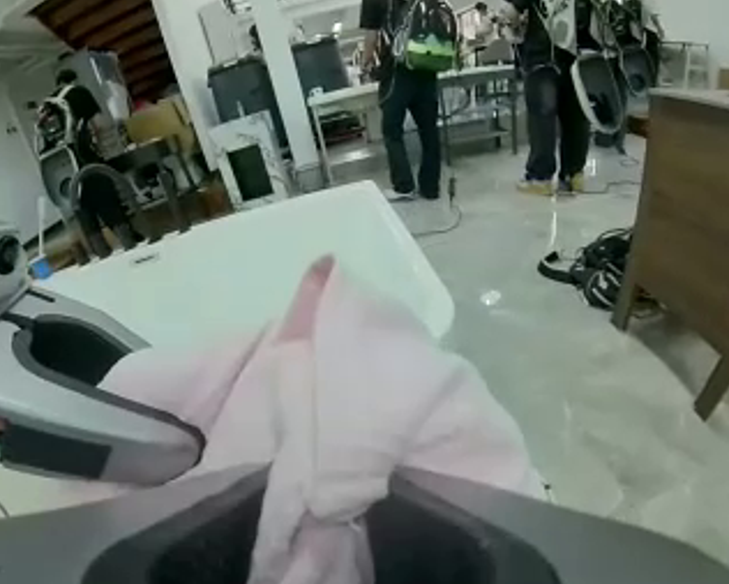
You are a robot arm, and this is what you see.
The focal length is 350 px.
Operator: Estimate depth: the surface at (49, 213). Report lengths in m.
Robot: That's 3.438 m.
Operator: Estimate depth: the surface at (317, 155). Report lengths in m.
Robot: That's 2.855 m.
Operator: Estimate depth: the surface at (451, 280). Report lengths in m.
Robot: That's 1.453 m.
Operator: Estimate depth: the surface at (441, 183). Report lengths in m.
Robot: That's 2.522 m.
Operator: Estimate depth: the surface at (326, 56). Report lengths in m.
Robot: That's 2.715 m.
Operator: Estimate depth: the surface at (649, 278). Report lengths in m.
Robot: That's 0.851 m.
